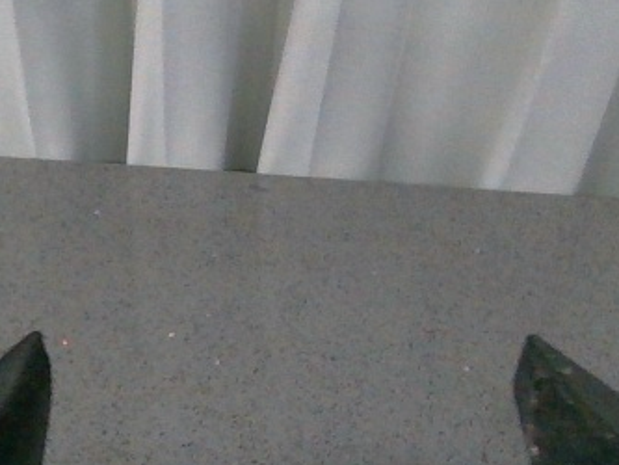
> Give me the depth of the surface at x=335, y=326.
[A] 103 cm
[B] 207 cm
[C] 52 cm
[C]
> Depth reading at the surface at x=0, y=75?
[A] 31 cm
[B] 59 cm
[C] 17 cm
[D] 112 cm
[B]
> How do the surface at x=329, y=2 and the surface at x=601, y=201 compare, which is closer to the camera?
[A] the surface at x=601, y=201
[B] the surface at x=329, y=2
[B]
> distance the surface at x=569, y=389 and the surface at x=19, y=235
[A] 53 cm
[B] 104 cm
[A]
